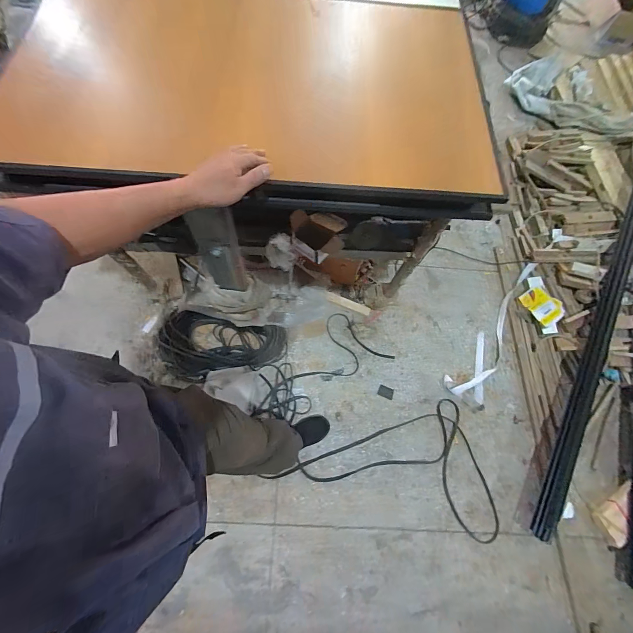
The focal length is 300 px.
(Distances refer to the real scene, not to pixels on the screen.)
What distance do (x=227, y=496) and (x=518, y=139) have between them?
102.31 inches

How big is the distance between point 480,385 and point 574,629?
94.8 cm

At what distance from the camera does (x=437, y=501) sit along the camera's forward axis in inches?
50.79

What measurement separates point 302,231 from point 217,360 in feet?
2.445

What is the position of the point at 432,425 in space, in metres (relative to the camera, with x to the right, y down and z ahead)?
(0.526, 0.494, 1.384)

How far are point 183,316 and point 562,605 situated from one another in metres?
1.978

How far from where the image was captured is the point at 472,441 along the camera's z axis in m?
1.363

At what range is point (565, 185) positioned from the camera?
5.800ft

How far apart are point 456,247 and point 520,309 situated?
463mm

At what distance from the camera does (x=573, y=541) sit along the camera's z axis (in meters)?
1.261

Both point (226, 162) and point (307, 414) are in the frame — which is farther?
point (307, 414)

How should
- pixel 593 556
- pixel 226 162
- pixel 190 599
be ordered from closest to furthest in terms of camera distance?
pixel 226 162 < pixel 190 599 < pixel 593 556

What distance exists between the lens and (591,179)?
179.4 centimetres

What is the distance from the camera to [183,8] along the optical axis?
0.779m

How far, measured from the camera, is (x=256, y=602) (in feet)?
3.753

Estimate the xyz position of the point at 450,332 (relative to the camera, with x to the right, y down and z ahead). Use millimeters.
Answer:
(671, 80, 1525)

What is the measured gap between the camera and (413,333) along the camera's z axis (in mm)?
1528

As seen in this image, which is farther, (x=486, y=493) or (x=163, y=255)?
(x=163, y=255)

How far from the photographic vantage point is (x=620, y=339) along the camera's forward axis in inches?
58.36

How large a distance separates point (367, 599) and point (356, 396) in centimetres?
75.4

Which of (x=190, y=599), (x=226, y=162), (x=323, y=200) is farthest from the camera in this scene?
(x=190, y=599)

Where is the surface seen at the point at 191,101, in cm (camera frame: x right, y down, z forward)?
(-42.6, -72.9, 103.3)

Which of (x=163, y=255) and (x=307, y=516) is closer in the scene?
(x=307, y=516)
